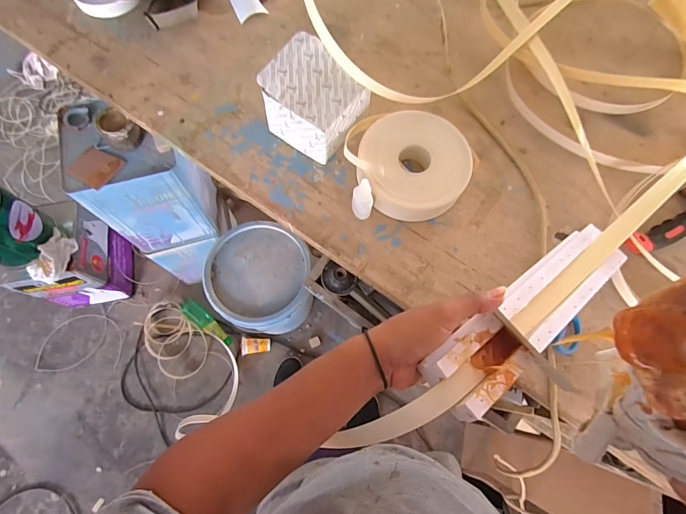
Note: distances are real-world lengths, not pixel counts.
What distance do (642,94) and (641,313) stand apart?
0.759 metres

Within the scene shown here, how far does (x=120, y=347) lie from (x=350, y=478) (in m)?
1.286

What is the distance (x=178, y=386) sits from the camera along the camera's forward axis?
4.257 ft

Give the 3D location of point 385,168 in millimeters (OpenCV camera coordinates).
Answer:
(67, -139, 591)

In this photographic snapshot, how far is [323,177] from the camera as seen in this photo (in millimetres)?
633

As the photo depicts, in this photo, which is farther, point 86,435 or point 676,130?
point 86,435

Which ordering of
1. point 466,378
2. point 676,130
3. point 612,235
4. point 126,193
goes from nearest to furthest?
1. point 466,378
2. point 612,235
3. point 676,130
4. point 126,193

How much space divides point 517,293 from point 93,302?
4.795 ft

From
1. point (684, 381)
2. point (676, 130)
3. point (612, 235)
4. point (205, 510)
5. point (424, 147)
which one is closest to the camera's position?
point (684, 381)

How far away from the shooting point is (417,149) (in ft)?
1.969

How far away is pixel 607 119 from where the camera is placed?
680mm

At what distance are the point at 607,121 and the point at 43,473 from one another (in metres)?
1.814

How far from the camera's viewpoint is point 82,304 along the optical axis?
1360mm

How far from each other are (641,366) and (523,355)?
204 mm

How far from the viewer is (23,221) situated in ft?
3.417

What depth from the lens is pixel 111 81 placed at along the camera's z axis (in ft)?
2.253

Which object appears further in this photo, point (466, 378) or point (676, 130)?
point (676, 130)

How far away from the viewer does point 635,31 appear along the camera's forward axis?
29.17 inches

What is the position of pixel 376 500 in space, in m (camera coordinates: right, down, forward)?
(0.028, 0.205, 0.319)

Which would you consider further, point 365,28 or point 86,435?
point 86,435

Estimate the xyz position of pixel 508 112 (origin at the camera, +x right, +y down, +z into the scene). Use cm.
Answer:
(29.8, -26.1, 68.1)

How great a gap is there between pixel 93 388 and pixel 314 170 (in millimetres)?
1209

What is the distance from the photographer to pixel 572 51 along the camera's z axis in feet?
2.419
